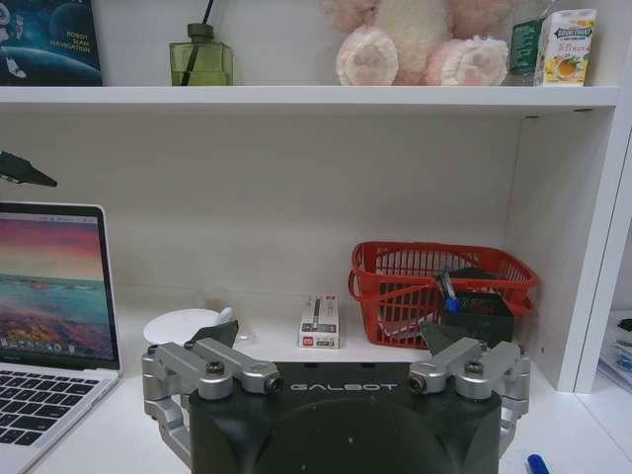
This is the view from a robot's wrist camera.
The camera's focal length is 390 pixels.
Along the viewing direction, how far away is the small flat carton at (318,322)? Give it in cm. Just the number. 58.1
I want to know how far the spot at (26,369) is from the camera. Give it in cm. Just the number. 46.6
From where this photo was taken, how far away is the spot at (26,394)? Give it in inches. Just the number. 16.7
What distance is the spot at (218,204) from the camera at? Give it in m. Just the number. 0.709
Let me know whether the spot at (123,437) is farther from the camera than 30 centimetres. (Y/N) Y
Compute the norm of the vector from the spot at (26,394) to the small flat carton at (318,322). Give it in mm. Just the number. 365
